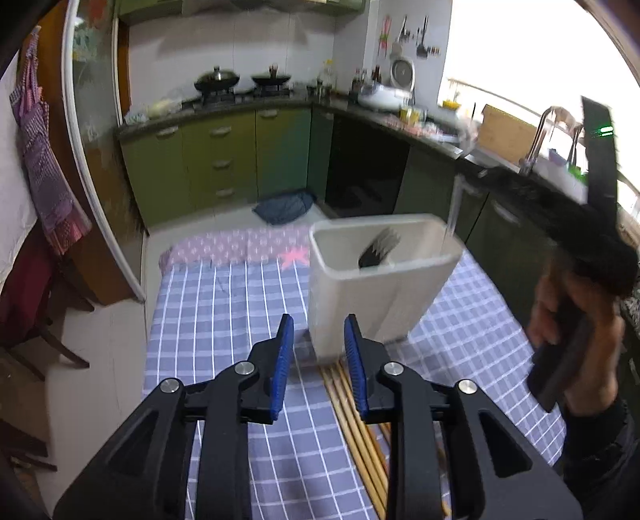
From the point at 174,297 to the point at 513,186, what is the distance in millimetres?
413

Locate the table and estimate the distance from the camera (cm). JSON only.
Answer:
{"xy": [208, 312], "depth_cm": 31.7}

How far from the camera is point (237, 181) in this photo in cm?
157.2

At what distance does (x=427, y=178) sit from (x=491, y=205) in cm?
30.5

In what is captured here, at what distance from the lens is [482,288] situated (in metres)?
0.39

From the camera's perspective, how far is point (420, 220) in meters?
0.24

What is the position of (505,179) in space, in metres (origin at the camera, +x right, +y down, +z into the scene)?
(0.113, -0.050, 0.110)

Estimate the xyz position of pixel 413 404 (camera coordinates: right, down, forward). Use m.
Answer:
(0.026, 0.039, 0.056)

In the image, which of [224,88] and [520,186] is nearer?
[520,186]

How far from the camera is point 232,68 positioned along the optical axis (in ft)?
4.51

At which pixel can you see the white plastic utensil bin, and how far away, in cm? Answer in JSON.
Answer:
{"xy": [380, 280], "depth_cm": 18.7}

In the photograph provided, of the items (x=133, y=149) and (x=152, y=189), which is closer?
(x=133, y=149)

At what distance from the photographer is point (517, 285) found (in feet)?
2.11

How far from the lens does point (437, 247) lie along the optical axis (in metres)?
0.24

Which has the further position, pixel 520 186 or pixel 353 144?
pixel 353 144

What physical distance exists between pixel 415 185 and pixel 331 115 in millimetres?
731

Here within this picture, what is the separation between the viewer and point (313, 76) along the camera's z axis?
171.8 centimetres

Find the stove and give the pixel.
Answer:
[239,93]

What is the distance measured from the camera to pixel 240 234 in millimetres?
443

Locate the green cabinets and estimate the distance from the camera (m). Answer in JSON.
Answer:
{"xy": [216, 159], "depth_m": 1.381}

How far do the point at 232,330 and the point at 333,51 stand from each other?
2363 mm
